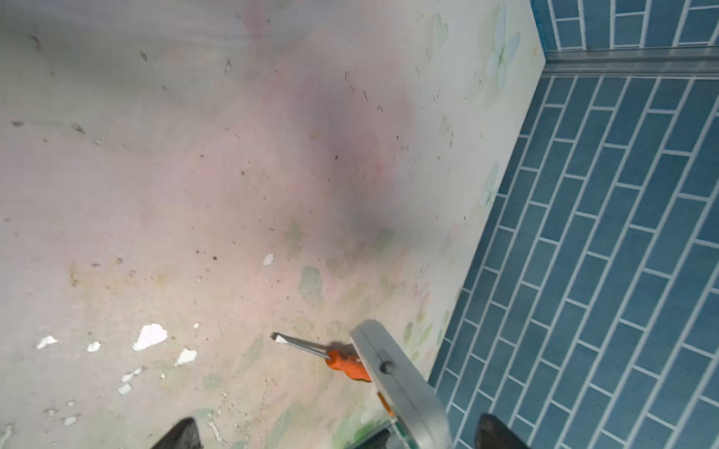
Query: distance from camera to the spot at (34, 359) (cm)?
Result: 15.4 centimeters
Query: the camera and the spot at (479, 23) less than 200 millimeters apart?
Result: No
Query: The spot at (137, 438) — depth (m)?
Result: 0.211 meters
